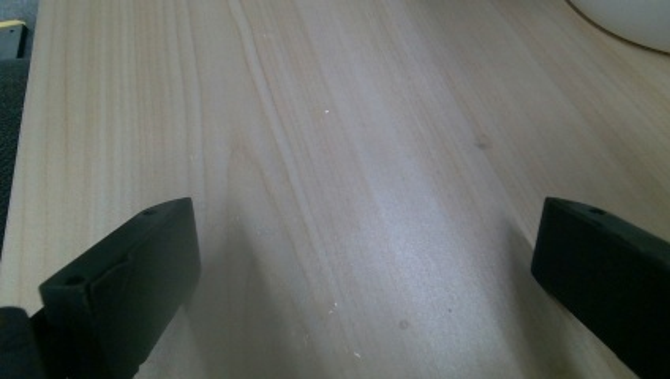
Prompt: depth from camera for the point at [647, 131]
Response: ~11.6 centimetres

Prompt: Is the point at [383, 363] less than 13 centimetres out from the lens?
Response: yes

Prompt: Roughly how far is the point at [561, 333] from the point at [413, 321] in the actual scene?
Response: ~3.8 centimetres

